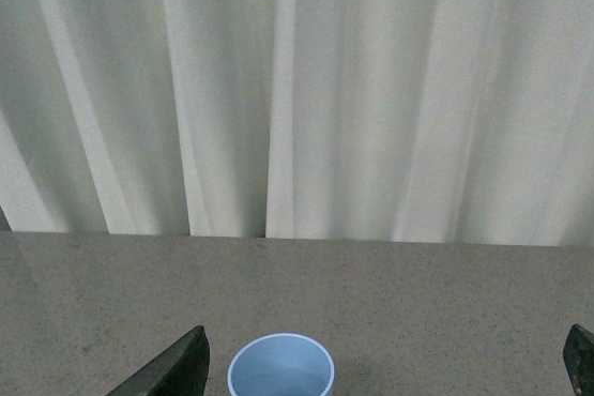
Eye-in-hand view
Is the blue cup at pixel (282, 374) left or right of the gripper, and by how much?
That's 2.4 in to the left.
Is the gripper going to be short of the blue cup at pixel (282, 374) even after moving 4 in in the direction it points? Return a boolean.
true
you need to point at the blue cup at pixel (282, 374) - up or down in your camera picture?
In the picture, down.
